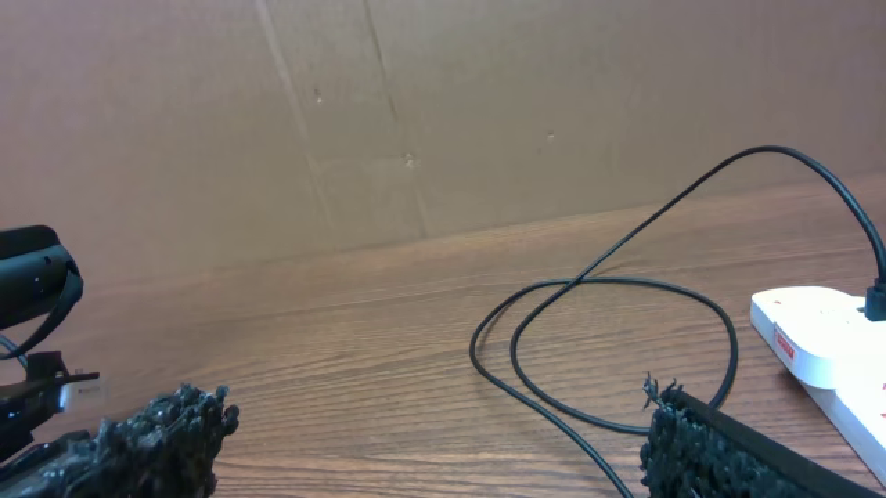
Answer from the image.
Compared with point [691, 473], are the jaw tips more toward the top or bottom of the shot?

top

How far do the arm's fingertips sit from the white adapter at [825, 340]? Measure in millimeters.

291 mm

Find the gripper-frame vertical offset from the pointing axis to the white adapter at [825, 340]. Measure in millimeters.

down 91 mm

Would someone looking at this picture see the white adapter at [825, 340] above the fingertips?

yes

